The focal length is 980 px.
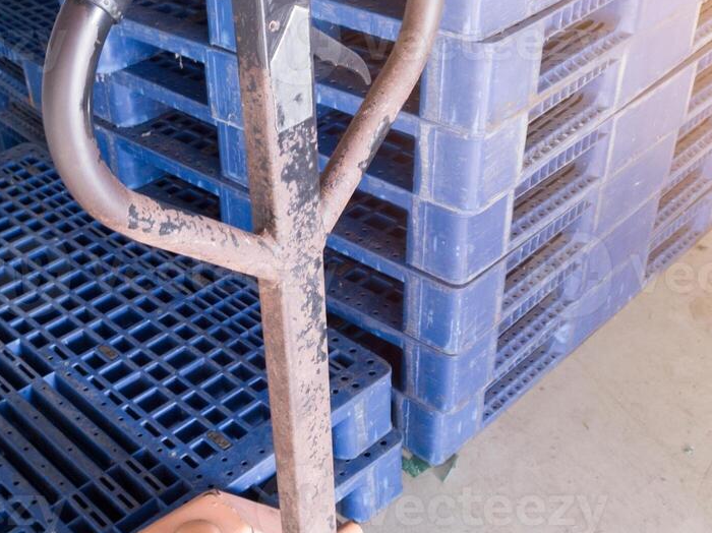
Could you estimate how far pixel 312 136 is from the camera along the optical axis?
3.69ft

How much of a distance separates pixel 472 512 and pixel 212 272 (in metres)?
0.92

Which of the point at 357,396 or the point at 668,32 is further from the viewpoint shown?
the point at 668,32

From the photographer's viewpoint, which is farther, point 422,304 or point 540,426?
point 540,426

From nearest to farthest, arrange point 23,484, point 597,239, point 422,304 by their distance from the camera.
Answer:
1. point 23,484
2. point 422,304
3. point 597,239

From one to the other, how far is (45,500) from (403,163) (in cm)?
110

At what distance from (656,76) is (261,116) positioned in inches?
73.3

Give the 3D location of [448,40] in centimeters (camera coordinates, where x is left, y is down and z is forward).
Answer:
(-18, -44, 197)

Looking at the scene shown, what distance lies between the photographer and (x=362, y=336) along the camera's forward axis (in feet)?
8.73

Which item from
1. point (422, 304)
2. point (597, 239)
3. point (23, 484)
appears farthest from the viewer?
point (597, 239)

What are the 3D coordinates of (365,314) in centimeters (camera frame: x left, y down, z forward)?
(-2, 12, 250)

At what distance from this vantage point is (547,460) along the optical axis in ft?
8.95

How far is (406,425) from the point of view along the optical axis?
8.49ft

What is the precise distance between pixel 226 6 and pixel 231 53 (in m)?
0.11

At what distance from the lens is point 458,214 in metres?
2.14

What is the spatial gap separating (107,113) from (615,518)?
5.66 ft

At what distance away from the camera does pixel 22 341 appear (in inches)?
90.8

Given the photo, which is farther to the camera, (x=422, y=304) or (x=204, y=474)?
(x=422, y=304)

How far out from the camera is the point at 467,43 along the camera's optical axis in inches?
76.4

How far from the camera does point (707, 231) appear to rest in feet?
11.9

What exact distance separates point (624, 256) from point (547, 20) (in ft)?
3.67

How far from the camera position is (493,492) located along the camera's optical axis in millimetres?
2624

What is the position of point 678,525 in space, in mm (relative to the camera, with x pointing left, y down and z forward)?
(-819, 660, 2544)
